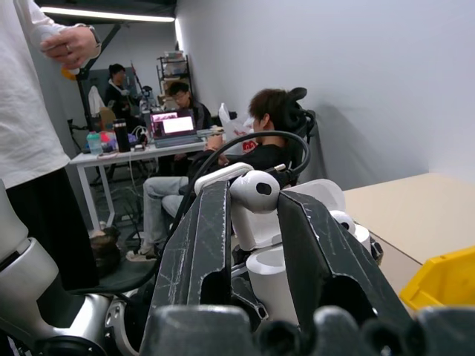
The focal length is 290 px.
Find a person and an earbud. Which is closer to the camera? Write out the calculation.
Person: pixel (30, 111), depth ≈ 77.9 cm
Earbud: pixel (255, 193), depth ≈ 9.9 cm
Compare the depths: 9.9 < 77.9
Closer to the camera: earbud
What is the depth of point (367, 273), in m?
0.062
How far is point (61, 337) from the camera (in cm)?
24.9
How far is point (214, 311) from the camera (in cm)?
4.6
